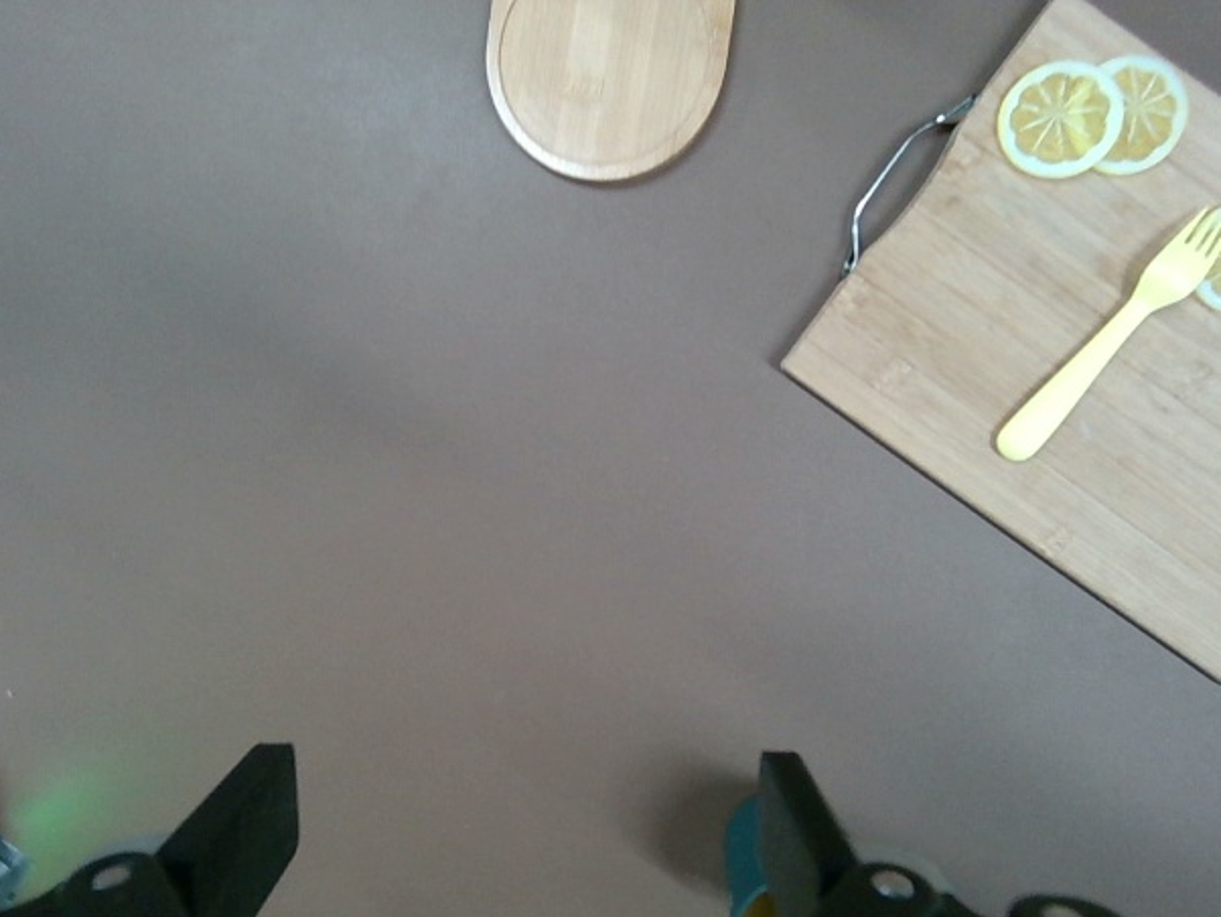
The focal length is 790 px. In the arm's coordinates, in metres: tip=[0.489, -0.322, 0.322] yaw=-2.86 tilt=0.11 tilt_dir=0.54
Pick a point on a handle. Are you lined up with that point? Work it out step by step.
Handle: pixel (1039, 416)
Spot straight below the gripper: (619, 532)
Error right in the image ≈ 0.236 m
Error up in the image ≈ 0.070 m
Image right, in the arm's axes = (cos(yaw), sin(yaw)) = (cos(-2.86), sin(-2.86)) = (-0.961, -0.278)
Image up, in the arm's axes = (-sin(yaw), cos(yaw)) = (0.278, -0.961)
Move = error right · image right + error up · image up = 0.236 · (-0.961, -0.278) + 0.070 · (0.278, -0.961) = (-0.207, -0.133) m
Target = tip + move = (0.489, -0.322) + (-0.207, -0.133) = (0.282, -0.455) m
Distance to move = √((-0.207)² + (-0.133)²) = 0.246 m
Lined up (within 0.02 m)? 0.246 ≥ 0.02, so no
